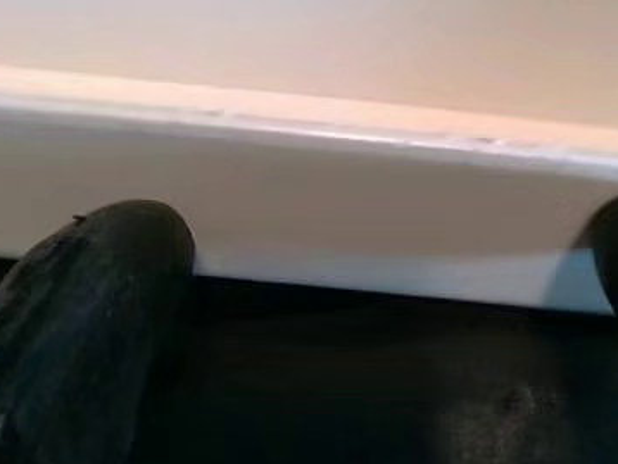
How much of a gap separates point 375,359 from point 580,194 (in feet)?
0.126

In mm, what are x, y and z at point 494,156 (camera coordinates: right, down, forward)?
(23, -10, 86)

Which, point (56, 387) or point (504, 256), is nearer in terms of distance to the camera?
point (56, 387)

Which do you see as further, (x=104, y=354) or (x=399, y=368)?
(x=399, y=368)

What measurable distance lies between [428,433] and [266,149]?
4.8 cm

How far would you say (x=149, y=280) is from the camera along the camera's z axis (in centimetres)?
8.2

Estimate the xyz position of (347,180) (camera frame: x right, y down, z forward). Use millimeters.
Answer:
(5, -7, 90)

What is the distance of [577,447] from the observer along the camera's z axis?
0.100 m

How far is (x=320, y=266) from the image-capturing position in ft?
0.335

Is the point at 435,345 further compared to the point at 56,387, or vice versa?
the point at 435,345

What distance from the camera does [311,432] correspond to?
0.333ft

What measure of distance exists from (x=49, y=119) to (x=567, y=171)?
65 mm

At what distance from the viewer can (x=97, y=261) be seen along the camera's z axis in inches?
2.98

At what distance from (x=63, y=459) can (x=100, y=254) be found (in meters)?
0.021

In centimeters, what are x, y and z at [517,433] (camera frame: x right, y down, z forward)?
(3.0, 2.9, 10.2)

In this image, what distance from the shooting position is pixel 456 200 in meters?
0.092

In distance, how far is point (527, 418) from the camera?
0.103m

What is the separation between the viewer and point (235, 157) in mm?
88

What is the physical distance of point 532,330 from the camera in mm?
108

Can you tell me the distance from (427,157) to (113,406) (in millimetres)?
46
